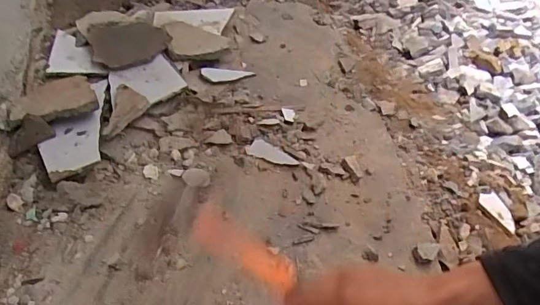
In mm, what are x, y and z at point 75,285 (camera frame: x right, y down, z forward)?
(-244, 165, 590)

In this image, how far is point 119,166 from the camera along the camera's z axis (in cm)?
70.8

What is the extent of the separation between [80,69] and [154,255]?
39.3cm

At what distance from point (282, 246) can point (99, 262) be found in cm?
24.0

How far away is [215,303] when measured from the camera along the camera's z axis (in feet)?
1.908

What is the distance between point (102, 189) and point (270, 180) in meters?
0.244

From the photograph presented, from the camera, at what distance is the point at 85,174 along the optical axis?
67.8 cm

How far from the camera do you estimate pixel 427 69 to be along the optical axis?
0.977 metres

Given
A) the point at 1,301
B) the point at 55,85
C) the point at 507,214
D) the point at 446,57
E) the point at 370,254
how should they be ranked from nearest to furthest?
1. the point at 1,301
2. the point at 370,254
3. the point at 507,214
4. the point at 55,85
5. the point at 446,57

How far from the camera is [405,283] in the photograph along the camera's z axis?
0.354 m

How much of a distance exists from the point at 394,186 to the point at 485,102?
305 mm

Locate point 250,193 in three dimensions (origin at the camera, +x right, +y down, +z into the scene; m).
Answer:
(-0.029, 0.061, 0.704)

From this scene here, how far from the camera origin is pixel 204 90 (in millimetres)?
803

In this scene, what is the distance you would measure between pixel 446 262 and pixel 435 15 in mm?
685

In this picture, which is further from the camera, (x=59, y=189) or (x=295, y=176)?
(x=295, y=176)

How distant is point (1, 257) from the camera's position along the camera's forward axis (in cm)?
59.2

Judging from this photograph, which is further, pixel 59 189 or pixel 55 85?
pixel 55 85

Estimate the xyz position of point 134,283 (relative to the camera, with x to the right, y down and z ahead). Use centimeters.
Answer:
(-17.0, 16.3, 58.9)

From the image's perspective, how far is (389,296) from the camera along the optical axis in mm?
346

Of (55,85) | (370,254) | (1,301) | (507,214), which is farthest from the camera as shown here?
(55,85)

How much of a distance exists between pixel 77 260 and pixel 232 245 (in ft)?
0.653

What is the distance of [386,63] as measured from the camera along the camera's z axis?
99.0 centimetres
